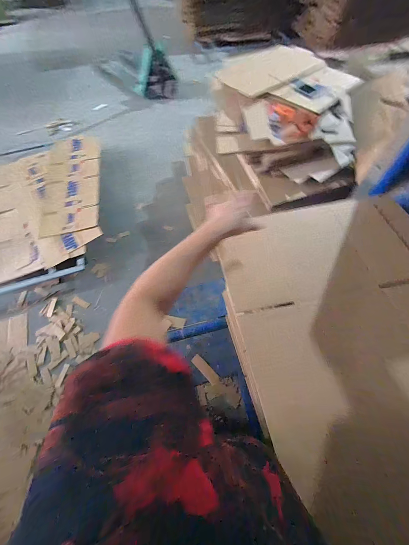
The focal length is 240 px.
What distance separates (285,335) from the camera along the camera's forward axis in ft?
1.63

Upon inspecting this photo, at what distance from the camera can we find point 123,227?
1.88 metres

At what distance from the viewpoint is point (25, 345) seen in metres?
1.46

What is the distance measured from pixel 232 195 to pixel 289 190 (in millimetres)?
352

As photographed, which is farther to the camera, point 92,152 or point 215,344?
point 92,152

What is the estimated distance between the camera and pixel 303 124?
4.009ft

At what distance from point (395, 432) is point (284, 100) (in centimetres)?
160.2

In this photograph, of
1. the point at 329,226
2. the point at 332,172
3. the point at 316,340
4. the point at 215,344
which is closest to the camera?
the point at 316,340

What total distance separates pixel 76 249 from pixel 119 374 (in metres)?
1.71

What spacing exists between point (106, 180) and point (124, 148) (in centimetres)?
41.5

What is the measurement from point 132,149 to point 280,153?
1.30m

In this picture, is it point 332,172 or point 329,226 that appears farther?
point 332,172

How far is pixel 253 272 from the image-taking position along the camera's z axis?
23.92 inches

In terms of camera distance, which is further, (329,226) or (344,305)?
(329,226)

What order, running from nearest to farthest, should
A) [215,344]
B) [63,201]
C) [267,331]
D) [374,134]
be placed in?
1. [267,331]
2. [215,344]
3. [374,134]
4. [63,201]

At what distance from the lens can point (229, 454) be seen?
0.666 ft

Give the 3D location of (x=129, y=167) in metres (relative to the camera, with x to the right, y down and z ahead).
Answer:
(-0.605, -0.850, 1.918)

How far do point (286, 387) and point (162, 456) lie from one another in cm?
38.8

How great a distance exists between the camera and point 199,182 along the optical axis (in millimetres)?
1720

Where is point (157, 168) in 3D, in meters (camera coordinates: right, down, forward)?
(-0.400, -0.880, 2.003)

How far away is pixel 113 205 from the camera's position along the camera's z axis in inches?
72.70

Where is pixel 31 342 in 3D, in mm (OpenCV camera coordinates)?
(-1072, 432, 1468)

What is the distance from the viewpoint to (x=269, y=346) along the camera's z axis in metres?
0.51
